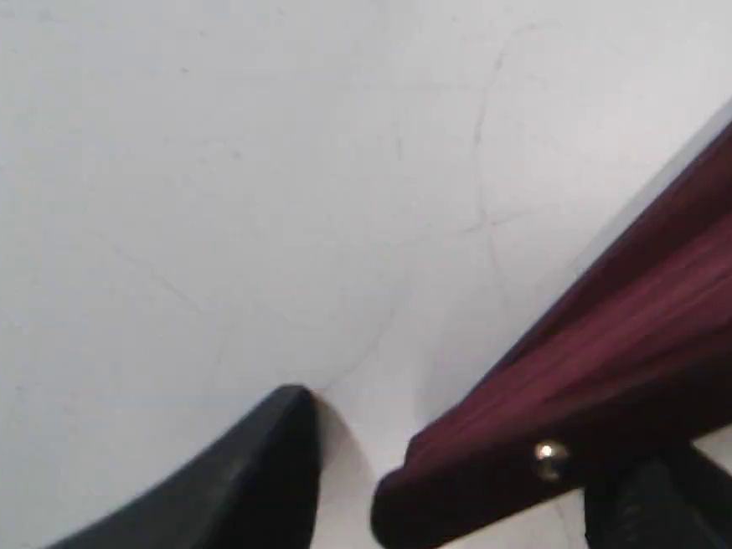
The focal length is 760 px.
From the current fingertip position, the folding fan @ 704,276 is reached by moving 30 mm to the right, 36 mm up and 20 mm back.
